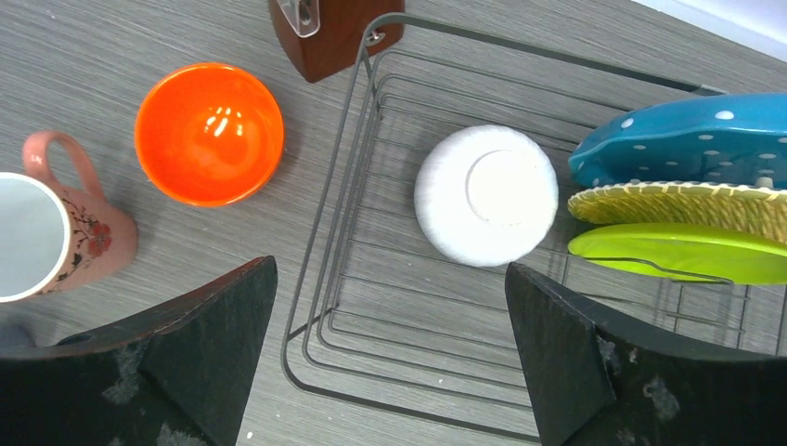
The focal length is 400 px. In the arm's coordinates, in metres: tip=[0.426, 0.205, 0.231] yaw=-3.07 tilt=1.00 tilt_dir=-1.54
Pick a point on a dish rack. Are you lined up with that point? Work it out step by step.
Dish rack: pixel (400, 347)
Spot straight below the gripper: (377, 269)
Gap right in the image ≈ 0.021 m
Gap up in the image ≈ -0.070 m
Image right, in the arm's axes = (cos(yaw), sin(yaw)) = (cos(-3.07), sin(-3.07)) = (-0.997, -0.072)
Image up, in the arm's axes = (-sin(yaw), cos(yaw)) = (0.072, -0.997)
Move = gap right * image right + gap up * image up = 0.021 * (-0.997, -0.072) + (-0.070) * (0.072, -0.997) = (-0.026, 0.068) m
Goal = tip + move = (0.426, 0.205) + (-0.026, 0.068) = (0.400, 0.273) m
Distance to move = sqrt((-0.026)^2 + 0.068^2) = 0.073 m
Lined up (within 0.02 m)? 0.073 >= 0.02, so no
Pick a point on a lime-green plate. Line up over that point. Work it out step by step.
Lime-green plate: pixel (714, 253)
Spot straight below the gripper: (377, 269)
Gap right in the image ≈ 0.213 m
Gap up in the image ≈ 0.011 m
Image right, in the arm's axes = (cos(yaw), sin(yaw)) = (cos(-3.07), sin(-3.07)) = (-0.997, -0.072)
Image up, in the arm's axes = (-sin(yaw), cos(yaw)) = (0.072, -0.997)
Move = gap right * image right + gap up * image up = 0.213 * (-0.997, -0.072) + 0.011 * (0.072, -0.997) = (-0.212, -0.026) m
Goal = tip + move = (0.426, 0.205) + (-0.212, -0.026) = (0.214, 0.179) m
Distance to move = sqrt((-0.212)^2 + (-0.026)^2) = 0.214 m
Lined up before the move (within 0.02 m)? 0.214 >= 0.02, so no
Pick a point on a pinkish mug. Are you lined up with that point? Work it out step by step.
Pinkish mug: pixel (70, 236)
Spot straight below the gripper: (377, 269)
Gap right in the image ≈ -0.195 m
Gap up in the image ≈ 0.020 m
Image right, in the arm's axes = (cos(yaw), sin(yaw)) = (cos(-3.07), sin(-3.07)) = (-0.997, -0.072)
Image up, in the arm's axes = (-sin(yaw), cos(yaw)) = (0.072, -0.997)
Move = gap right * image right + gap up * image up = -0.195 * (-0.997, -0.072) + 0.020 * (0.072, -0.997) = (0.196, -0.006) m
Goal = tip + move = (0.426, 0.205) + (0.196, -0.006) = (0.622, 0.199) m
Distance to move = sqrt(0.196^2 + (-0.006)^2) = 0.196 m
Lined up (within 0.02 m)? 0.196 >= 0.02, so no
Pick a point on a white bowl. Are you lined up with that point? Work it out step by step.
White bowl: pixel (487, 181)
Spot straight below the gripper: (377, 269)
Gap right in the image ≈ 0.075 m
Gap up in the image ≈ 0.061 m
Image right, in the arm's axes = (cos(yaw), sin(yaw)) = (cos(-3.07), sin(-3.07)) = (-0.997, -0.072)
Image up, in the arm's axes = (-sin(yaw), cos(yaw)) = (0.072, -0.997)
Move = gap right * image right + gap up * image up = 0.075 * (-0.997, -0.072) + 0.061 * (0.072, -0.997) = (-0.070, -0.066) m
Goal = tip + move = (0.426, 0.205) + (-0.070, -0.066) = (0.356, 0.139) m
Distance to move = sqrt((-0.070)^2 + (-0.066)^2) = 0.096 m
Lined up (within 0.02 m)? 0.096 >= 0.02, so no
